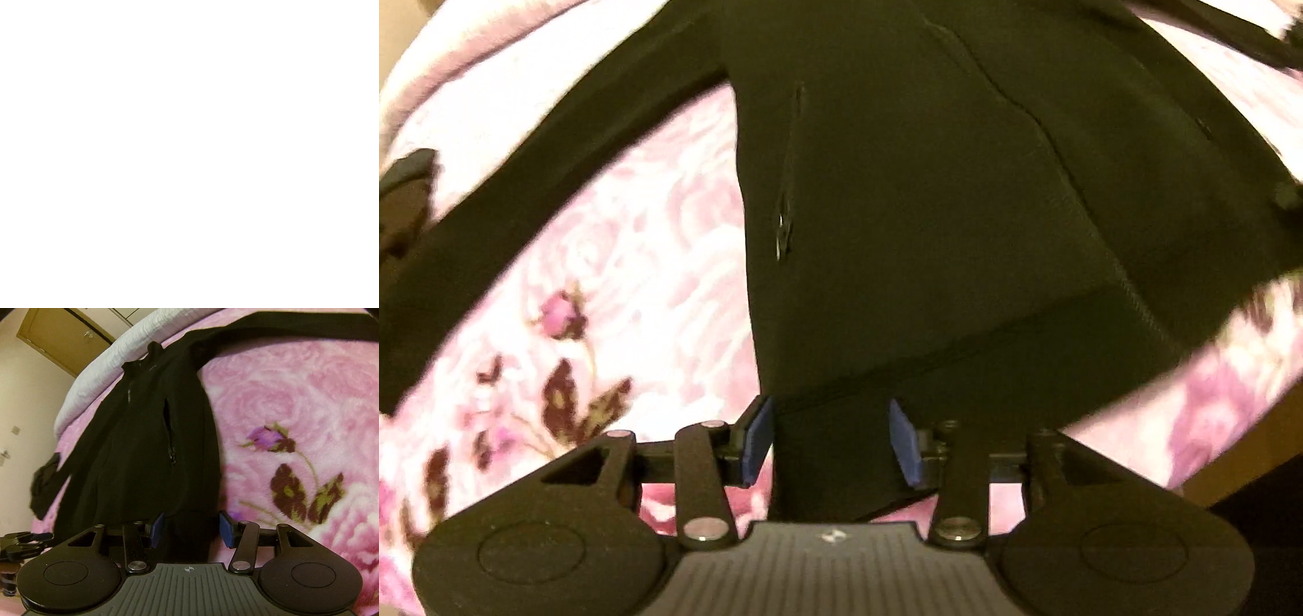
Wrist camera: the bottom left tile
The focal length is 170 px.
Q: distance between the spot at (89, 339) and the white quilt at (107, 360)? Roughly is fine. Answer in a sentence.

Measured in 3D, the distance from the spot at (89, 339) to the white quilt at (107, 360) is 1.73 m.

For the pink rose-patterned blanket at (296, 414) and the white quilt at (107, 360), which is farther from the camera? Answer in a sentence.

Seen from the camera, of the pink rose-patterned blanket at (296, 414) and the white quilt at (107, 360) the further one is the white quilt.

The spot at (224, 380) vs the spot at (230, 510), which is nearer the lens? Answer in a sentence.

In the depth comparison of the spot at (224, 380) and the spot at (230, 510), the closer one is the spot at (230, 510).

distance from camera to the spot at (231, 406)? Roughly is fine. Answer in a sentence.

The spot at (231, 406) sits 0.21 m from the camera.

Could you estimate how far the spot at (89, 339) is from the camera? Roughly is fine. Answer in a sentence.

Looking through the camera, the spot at (89, 339) is about 1.59 m away.

